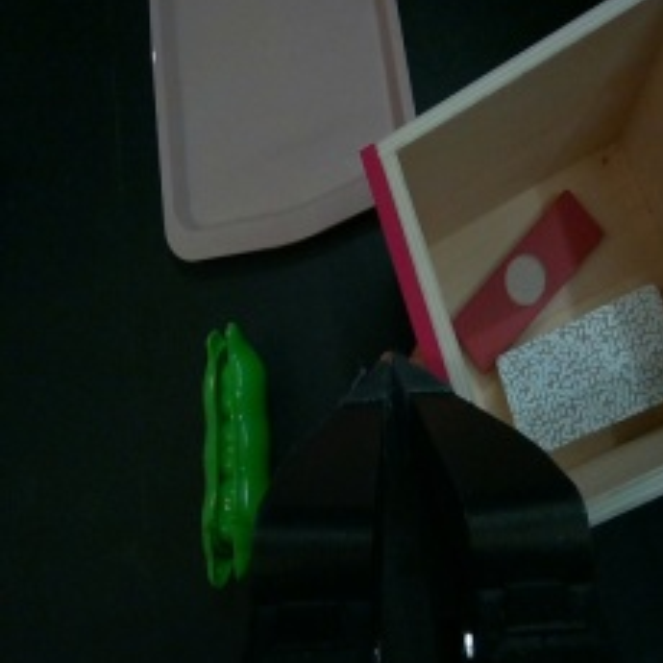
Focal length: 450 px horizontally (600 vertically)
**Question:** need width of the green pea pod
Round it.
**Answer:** around 3 centimeters

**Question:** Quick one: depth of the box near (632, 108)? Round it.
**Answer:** around 20 centimeters

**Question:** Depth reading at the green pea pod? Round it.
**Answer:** around 21 centimeters

